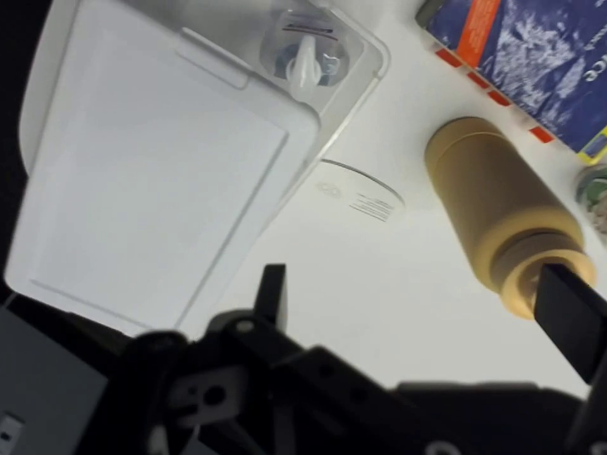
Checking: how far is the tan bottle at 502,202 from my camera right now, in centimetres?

37.1 cm

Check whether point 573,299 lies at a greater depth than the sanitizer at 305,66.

No

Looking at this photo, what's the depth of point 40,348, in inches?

62.2 in

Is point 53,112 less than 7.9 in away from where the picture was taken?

No

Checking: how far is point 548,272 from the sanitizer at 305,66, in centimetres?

24.0 cm

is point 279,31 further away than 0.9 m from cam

No

